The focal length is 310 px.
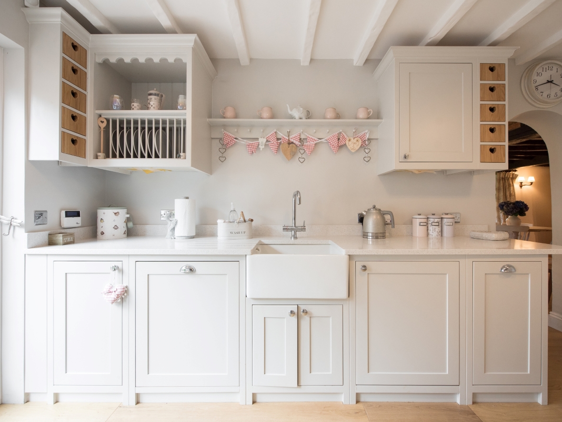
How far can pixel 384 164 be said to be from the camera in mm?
2301

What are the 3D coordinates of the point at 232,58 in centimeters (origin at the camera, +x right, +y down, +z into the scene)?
(-39, -122, 249)

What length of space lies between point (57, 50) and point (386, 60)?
207 cm

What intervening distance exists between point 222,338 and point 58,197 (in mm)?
1373

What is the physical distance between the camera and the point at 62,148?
5.92 feet

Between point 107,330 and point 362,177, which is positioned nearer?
point 107,330

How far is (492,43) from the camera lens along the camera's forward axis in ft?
7.23

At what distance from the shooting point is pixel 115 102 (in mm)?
2074

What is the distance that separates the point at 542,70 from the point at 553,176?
95 centimetres

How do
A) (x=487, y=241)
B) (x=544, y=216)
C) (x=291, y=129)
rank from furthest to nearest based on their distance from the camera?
(x=544, y=216) → (x=291, y=129) → (x=487, y=241)

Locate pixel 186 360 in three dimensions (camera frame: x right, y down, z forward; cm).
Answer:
(-54, 84, 176)

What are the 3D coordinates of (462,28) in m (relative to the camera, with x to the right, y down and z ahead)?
(1.22, -1.22, 2.07)

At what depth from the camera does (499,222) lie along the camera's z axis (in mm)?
5352

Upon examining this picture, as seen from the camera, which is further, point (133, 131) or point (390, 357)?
point (133, 131)

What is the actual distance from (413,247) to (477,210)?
1.08 metres

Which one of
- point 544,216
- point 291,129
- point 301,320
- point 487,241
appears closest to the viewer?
point 301,320

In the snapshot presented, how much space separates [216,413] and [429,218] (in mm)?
1904

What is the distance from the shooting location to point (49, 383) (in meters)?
1.77

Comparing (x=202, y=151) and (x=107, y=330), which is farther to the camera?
(x=202, y=151)

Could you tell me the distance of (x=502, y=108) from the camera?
210cm

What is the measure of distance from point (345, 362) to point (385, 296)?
0.44m

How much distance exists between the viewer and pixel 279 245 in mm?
2203

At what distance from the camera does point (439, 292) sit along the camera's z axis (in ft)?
5.77
